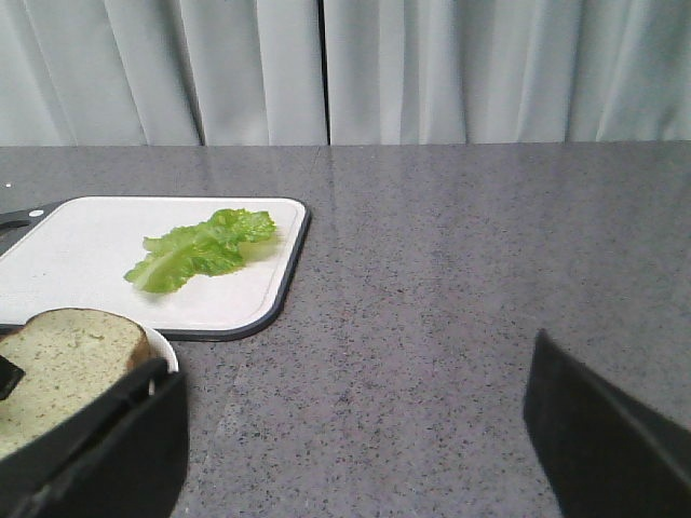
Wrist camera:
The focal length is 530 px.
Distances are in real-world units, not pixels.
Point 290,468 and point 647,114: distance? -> 67.6 cm
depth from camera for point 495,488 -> 31.7 cm
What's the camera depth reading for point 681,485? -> 6.6 cm
